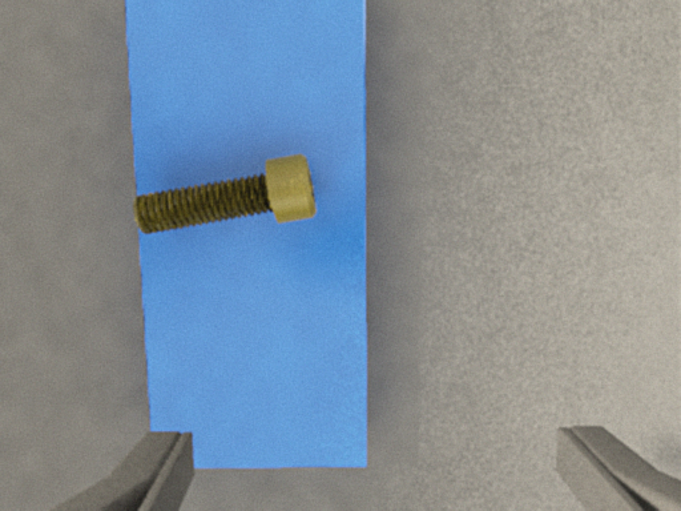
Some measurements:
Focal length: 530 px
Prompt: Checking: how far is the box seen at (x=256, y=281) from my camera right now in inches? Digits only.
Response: 10.9

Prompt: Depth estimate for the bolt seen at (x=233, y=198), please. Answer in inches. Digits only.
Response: 9.9

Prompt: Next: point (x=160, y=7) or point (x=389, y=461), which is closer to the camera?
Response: point (x=160, y=7)

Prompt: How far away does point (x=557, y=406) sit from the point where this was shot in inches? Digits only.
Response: 12.7

